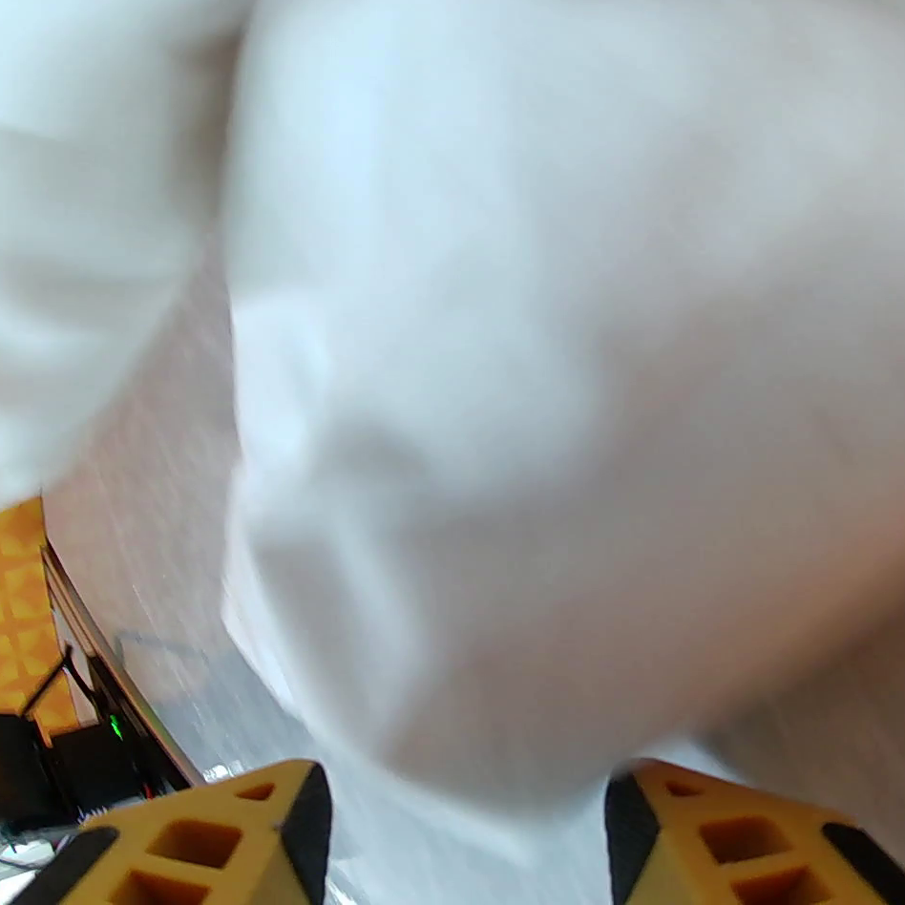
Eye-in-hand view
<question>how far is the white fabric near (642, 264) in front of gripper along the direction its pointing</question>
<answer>3.4 cm</answer>
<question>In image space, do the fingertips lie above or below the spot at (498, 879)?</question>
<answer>Above</answer>
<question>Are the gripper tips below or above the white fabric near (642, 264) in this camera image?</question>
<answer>Below</answer>
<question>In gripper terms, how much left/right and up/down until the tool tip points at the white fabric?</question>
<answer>Right: 2.6 cm, up: 6.8 cm</answer>
